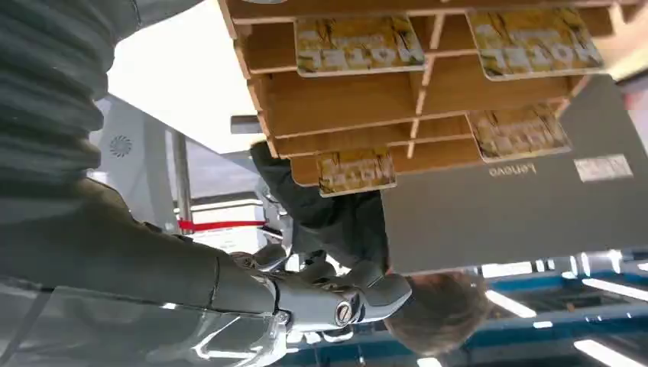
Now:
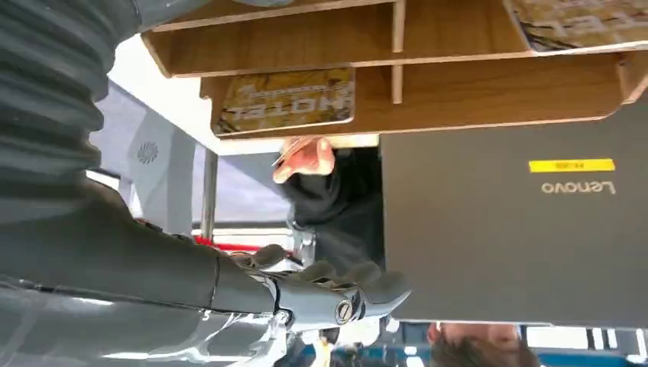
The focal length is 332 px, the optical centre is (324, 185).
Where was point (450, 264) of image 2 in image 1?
[432, 233]
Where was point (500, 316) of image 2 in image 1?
[467, 263]
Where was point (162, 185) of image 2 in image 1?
[141, 177]
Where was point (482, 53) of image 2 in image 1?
[457, 135]
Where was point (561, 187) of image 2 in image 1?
[501, 170]
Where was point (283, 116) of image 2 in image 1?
[358, 183]
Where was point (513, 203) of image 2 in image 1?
[470, 185]
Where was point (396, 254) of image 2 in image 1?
[394, 230]
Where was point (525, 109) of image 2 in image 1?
[479, 155]
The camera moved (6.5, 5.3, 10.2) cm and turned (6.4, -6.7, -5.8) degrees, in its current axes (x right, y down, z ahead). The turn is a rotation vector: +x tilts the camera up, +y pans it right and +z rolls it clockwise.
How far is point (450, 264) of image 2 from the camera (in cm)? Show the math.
Same point in image 1: (432, 233)
Lens distortion: small
With the camera's turn undone = (432, 233) rotated by (-6.4, 6.7, 5.8) degrees = (472, 288)
Shift in y = 288 - 264 = 24 px
Pixels from centre = 288 - 185 = 103 px
Depth = (focal length × move down - pixels from centre × move ahead) / shift = (332 × 5.3 - 103 × 10.2) / 24 = (1759.6 - 1050.6) / 24 = 709 / 24 = 29.5 cm
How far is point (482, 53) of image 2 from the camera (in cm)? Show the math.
Same point in image 1: (457, 135)
Lens distortion: small
With the camera's turn undone = (457, 135) rotated by (-6.4, 6.7, 5.8) degrees = (506, 187)
Shift in y = 187 - 53 = 134 px
Pixels from centre = 187 - 185 = 2 px
Depth = (focal length × move down - pixels from centre × move ahead) / shift = (332 × 5.3 - 2 × 10.2) / 134 = (1759.6 - 20.4) / 134 = 1739.2 / 134 = 13.0 cm
